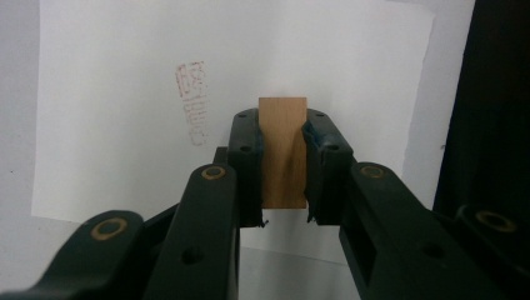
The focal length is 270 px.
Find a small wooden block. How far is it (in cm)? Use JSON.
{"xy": [281, 118], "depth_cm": 9.2}
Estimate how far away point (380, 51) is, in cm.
10.2
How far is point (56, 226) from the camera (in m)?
0.11
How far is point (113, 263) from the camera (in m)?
0.05
